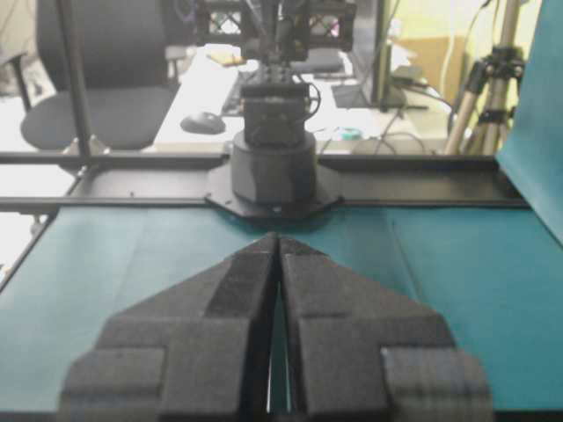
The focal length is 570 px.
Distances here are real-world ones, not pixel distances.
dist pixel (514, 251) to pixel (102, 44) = 1.510 m.
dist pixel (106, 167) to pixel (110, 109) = 0.921 m.
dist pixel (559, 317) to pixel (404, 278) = 0.135 m.
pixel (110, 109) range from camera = 1.646 m.
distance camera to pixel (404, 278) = 0.542 m.
